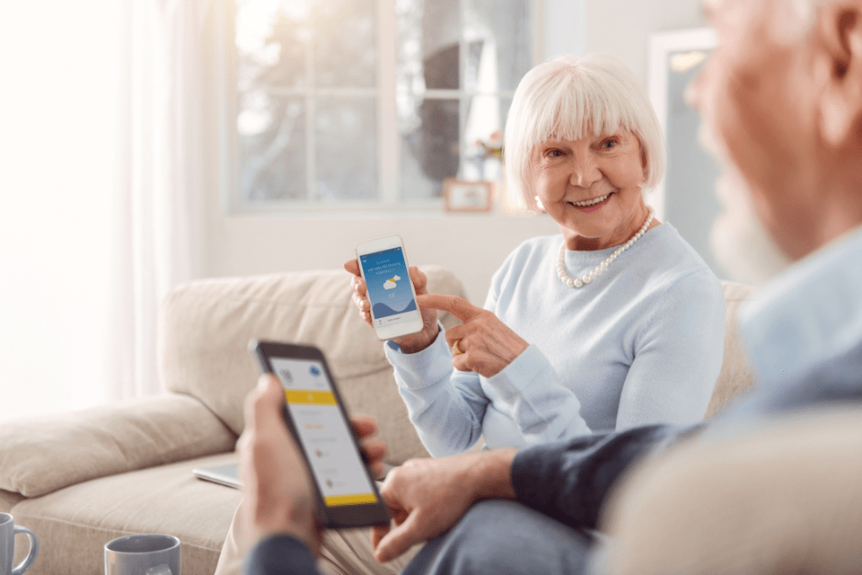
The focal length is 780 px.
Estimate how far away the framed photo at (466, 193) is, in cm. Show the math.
Endpoints: (444, 195), (493, 196)
Real span ≈ 22.0 cm
Apparent span = sqrt((493 - 444)^2 + (196 - 195)^2) = 49 px
Depth = focal length * real span / apparent span = 780 * 22.0 / 49 = 350.2 cm
